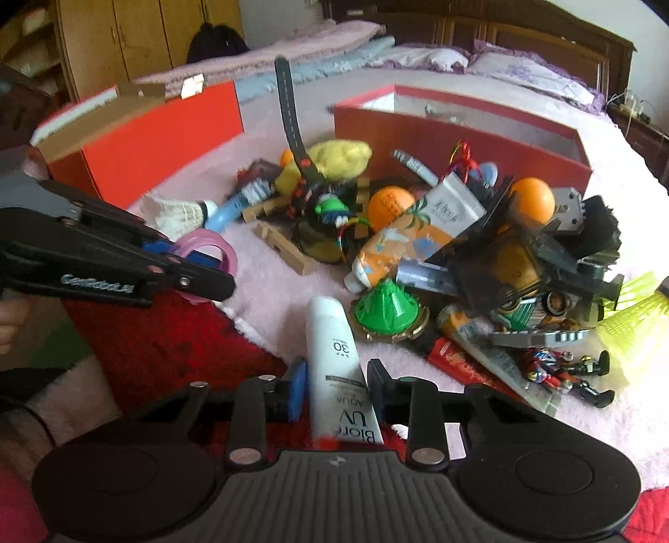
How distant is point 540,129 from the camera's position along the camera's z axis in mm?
306

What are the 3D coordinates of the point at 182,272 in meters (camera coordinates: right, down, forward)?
(-0.078, -0.009, 0.143)

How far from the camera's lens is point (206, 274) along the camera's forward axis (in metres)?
0.160

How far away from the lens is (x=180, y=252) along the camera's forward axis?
0.519ft

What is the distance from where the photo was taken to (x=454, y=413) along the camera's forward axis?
8.1cm

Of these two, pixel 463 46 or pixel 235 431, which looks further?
pixel 463 46

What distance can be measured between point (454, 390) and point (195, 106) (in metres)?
0.545

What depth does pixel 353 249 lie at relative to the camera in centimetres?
24.7

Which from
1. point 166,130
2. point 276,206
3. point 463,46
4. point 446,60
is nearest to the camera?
point 276,206

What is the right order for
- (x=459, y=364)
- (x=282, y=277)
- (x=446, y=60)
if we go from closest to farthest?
1. (x=459, y=364)
2. (x=282, y=277)
3. (x=446, y=60)

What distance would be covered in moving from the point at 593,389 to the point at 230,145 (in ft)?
1.965

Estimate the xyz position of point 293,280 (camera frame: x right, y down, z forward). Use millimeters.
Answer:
(-35, -9, 249)

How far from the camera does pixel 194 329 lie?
219mm

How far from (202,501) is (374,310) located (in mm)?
163

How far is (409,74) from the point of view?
107.3 cm

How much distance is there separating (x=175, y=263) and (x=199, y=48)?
8.754 ft

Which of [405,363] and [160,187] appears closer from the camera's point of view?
[405,363]

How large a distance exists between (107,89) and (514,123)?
96.9 centimetres

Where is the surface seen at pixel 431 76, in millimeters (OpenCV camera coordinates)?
(384, -878, 1009)

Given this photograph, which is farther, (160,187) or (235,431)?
(160,187)

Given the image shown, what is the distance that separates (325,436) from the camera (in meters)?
0.105

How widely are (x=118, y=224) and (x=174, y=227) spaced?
4.44 inches

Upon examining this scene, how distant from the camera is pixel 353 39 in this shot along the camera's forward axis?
125.2 centimetres
